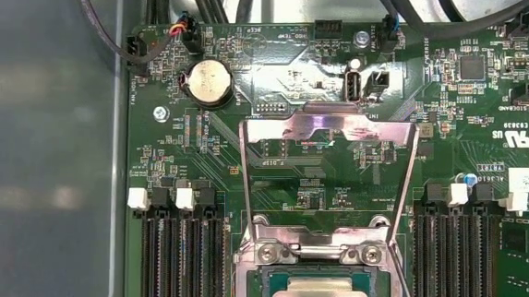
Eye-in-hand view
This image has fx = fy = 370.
* **the chip located at (471,63) grasp width:** 1 centimeter
